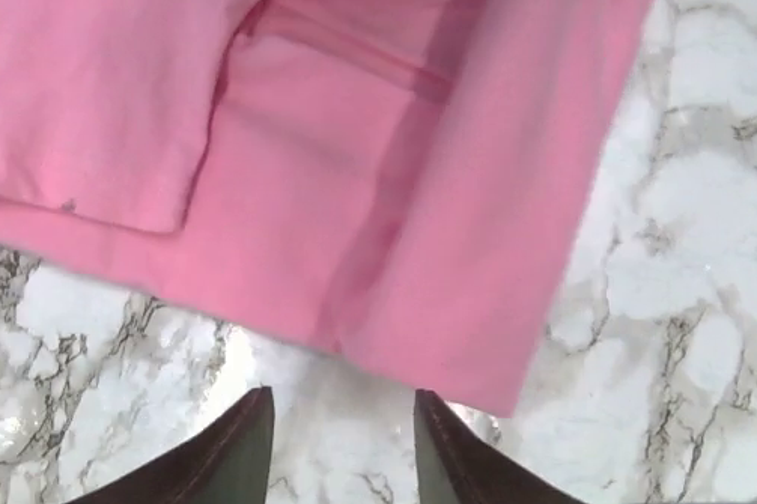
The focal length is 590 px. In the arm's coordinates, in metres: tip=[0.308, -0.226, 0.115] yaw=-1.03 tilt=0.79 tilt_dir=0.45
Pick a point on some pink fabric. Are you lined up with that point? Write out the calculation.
Pink fabric: at (330, 155)
Where the gripper would land if lowered straight down: (335, 354)
Offset right in the picture ≈ 0.000 m
Offset up in the picture ≈ 0.081 m
Picture right, in the arm's axes = (cos(yaw), sin(yaw)) = (cos(-1.03), sin(-1.03)) = (0.515, -0.857)
Picture up, in the arm's axes = (-sin(yaw), cos(yaw)) = (0.857, 0.515)
Move = offset right × picture right + offset up × picture up = 0.000 × (0.515, -0.857) + 0.081 × (0.857, 0.515) = (0.069, 0.042) m
Target = tip + move = (0.308, -0.226) + (0.069, 0.042) = (0.377, -0.184) m
Distance to move = √(0.069² + 0.042²) = 0.081 m
Lined up (within 0.02 m)? 0.081 ≥ 0.02, so no
